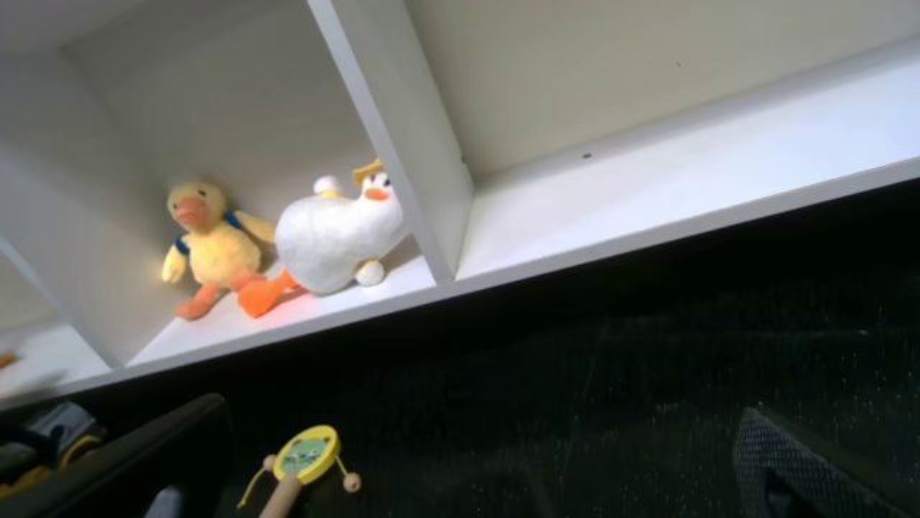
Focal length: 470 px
[request] Cutting away the image from the bottom up, is the yellow plush duck at <224, 253> gone before the rattle?
[reply] No
[request] In top-left-origin pixel coordinates, would checking whether the y of the yellow plush duck at <224, 253> is below the y of the rattle numerically return true?
[reply] Yes
